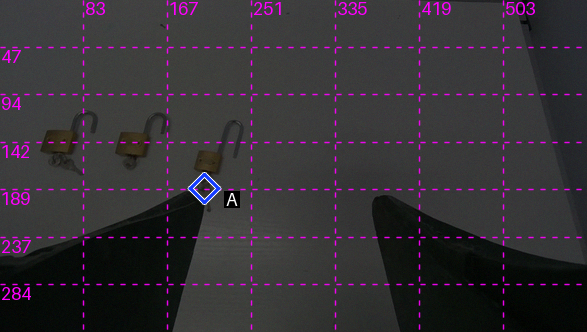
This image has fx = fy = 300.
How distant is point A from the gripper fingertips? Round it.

26 cm

